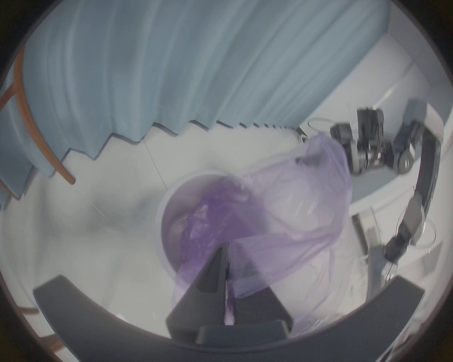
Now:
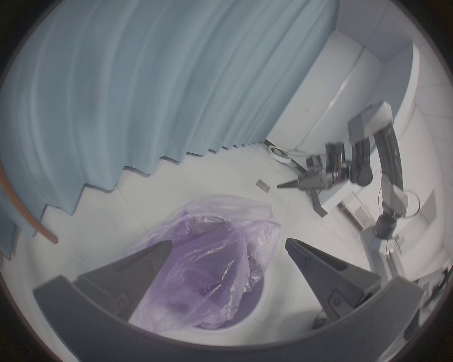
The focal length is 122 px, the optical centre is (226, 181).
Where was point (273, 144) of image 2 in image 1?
[305, 133]
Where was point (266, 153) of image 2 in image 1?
[296, 141]
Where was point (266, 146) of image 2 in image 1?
[298, 134]
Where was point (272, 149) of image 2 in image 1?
[303, 139]
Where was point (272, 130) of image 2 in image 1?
[307, 118]
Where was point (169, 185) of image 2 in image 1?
[195, 148]
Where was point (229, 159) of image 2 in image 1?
[258, 137]
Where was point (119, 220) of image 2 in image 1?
[140, 172]
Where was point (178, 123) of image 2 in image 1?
[215, 88]
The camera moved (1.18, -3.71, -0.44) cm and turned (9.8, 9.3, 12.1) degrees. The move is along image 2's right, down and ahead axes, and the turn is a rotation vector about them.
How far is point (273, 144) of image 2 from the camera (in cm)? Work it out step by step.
Same point in image 1: (305, 133)
Lens distortion: too large to triangulate
Depth by eye ≈ 207.1 cm
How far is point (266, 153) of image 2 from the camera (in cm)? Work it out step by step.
Same point in image 1: (296, 141)
Lens distortion: too large to triangulate
Depth by eye ≈ 175.6 cm
